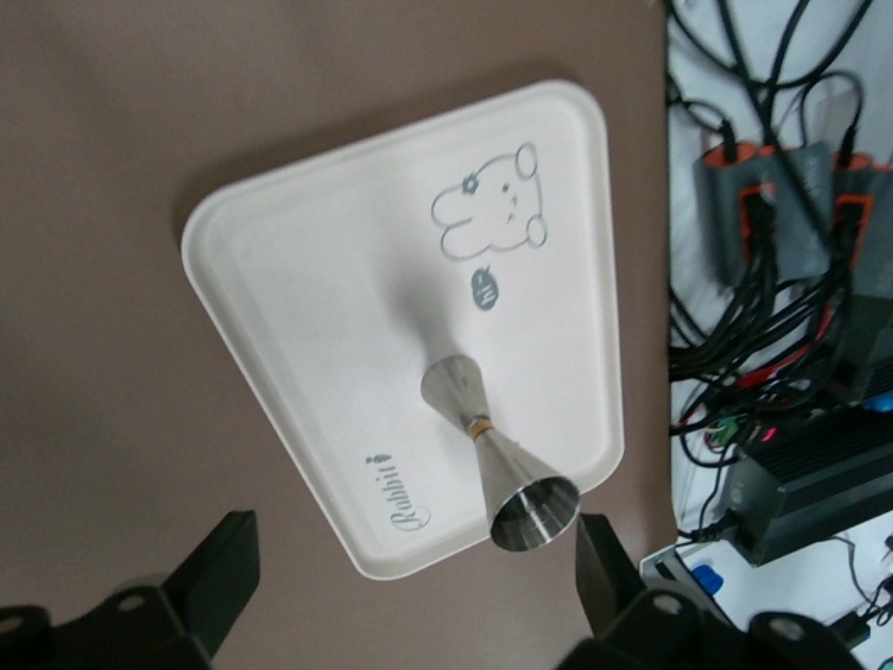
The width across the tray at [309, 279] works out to 222 millimeters.
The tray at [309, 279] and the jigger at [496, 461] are 132 millimeters apart.
